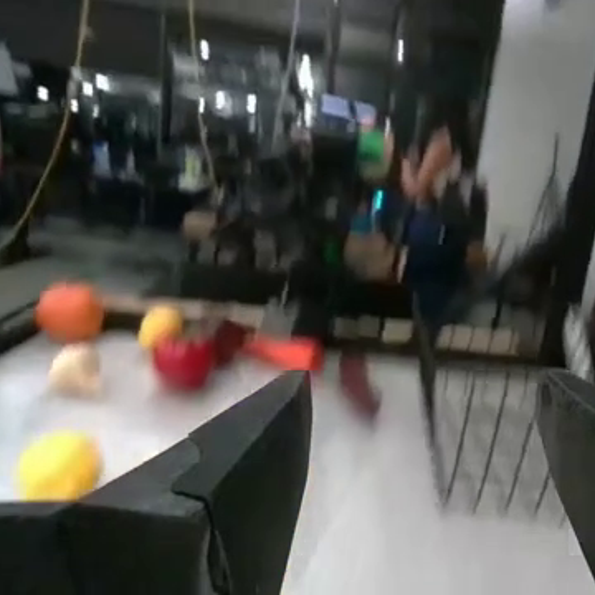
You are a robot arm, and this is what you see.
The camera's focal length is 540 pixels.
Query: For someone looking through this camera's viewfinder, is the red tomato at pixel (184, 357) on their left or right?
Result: left
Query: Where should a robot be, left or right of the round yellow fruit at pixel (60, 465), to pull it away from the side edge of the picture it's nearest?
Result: right
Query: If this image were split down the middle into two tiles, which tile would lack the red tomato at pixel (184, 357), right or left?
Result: right
